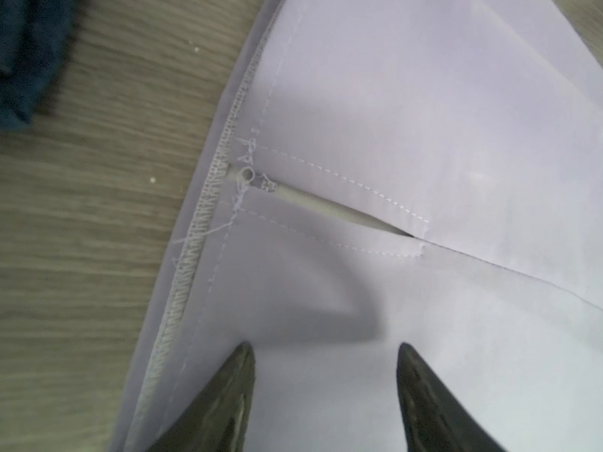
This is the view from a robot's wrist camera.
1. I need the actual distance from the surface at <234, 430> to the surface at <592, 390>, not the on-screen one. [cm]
20.2 centimeters
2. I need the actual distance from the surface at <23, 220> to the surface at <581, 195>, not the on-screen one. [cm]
25.5 centimeters
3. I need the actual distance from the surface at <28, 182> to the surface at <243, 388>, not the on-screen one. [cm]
8.7 centimeters
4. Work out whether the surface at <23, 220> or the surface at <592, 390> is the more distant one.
the surface at <592, 390>
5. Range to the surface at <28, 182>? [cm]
7.7 centimeters
